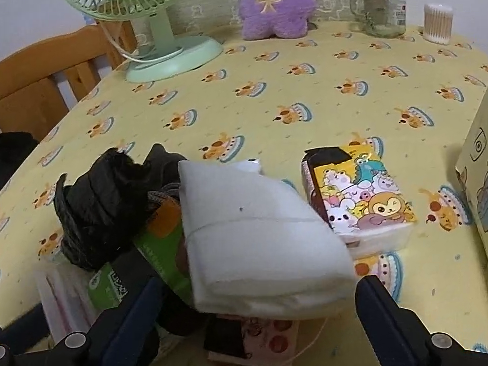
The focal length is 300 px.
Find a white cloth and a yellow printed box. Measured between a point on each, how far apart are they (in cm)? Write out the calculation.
White cloth: at (264, 254), depth ≈ 11.6 cm
Yellow printed box: at (350, 188), depth ≈ 16.6 cm
Gap in the image plane ≈ 5.8 cm
Depth gap = 16.6 - 11.6 = 5.0 cm
Straight-line distance = √(gap in the image plane² + depth gap²) = √(5.8² + 5.0²) = 7.7 cm
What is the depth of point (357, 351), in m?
0.124
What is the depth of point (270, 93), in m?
0.318
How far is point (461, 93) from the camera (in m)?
0.277
